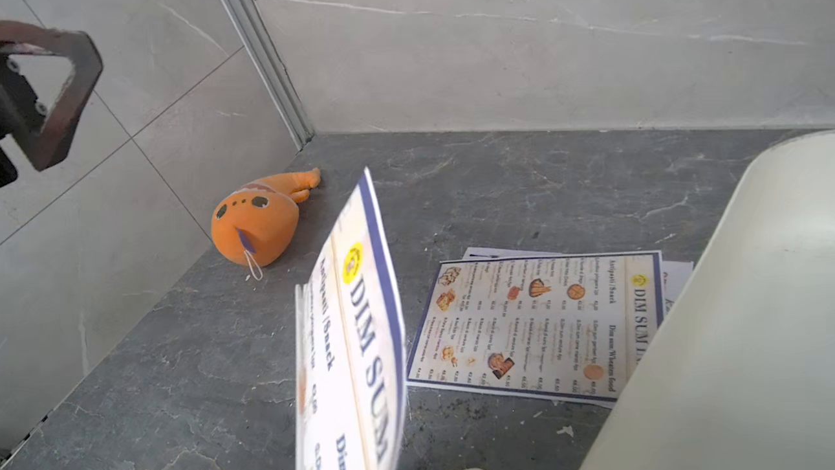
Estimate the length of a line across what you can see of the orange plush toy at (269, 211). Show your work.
Physical size ≈ 9.1 cm
Edges: (233, 193), (296, 226)
Apparent size = √((296 - 233)² + (226 - 193)²) = 71 px
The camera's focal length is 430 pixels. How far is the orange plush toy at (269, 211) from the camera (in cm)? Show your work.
Distance from the camera = focal length · physical size / apparent size = 430 · 9.1 / 71 = 55.1 cm
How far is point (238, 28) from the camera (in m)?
0.769
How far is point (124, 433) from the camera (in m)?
0.516
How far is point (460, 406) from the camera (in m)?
0.363
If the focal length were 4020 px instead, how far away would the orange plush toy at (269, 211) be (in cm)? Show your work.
Distance from the camera = focal length · physical size / apparent size = 4020 · 9.1 / 71 = 515.2 cm
